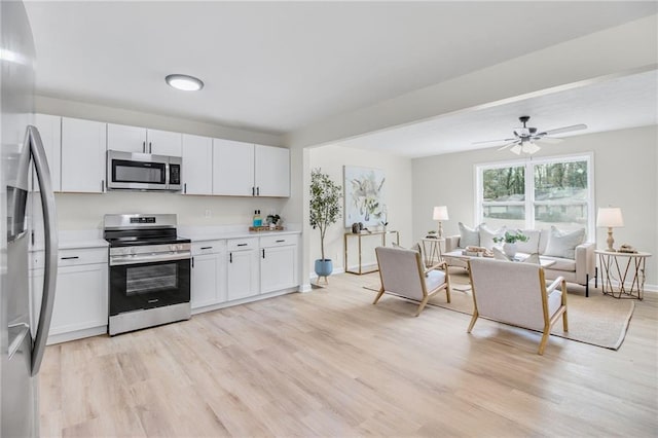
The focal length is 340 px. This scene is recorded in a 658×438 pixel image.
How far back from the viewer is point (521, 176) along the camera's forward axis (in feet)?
20.5

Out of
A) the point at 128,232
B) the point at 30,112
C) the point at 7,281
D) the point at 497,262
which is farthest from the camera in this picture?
the point at 128,232

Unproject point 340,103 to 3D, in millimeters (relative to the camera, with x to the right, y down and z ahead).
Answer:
(131, -1280, 3711)

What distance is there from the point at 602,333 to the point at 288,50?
153 inches

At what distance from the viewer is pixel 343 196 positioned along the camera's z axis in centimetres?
637

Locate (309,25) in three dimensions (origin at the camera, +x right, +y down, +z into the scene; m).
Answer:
(-0.12, -1.26, 2.18)

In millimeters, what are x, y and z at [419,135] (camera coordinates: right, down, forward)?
(1479, -1362, 5449)

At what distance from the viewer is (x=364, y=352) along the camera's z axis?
2.93 metres

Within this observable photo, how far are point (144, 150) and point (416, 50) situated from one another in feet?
9.94

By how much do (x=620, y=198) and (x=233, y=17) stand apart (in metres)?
5.97

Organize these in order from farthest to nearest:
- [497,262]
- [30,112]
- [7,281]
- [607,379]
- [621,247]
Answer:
[621,247] → [497,262] → [607,379] → [30,112] → [7,281]

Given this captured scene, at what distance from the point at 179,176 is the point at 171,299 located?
1415 millimetres

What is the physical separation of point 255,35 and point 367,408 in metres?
2.57

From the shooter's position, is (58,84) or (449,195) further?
(449,195)

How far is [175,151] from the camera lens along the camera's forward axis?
13.0ft

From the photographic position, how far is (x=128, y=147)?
143 inches

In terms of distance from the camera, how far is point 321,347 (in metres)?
3.04

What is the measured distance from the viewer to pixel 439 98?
314 centimetres

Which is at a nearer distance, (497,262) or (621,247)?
(497,262)

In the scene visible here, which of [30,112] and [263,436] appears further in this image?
[263,436]

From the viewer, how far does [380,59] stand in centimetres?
266

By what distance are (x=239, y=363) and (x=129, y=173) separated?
2.37 metres

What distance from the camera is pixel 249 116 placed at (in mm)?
4199
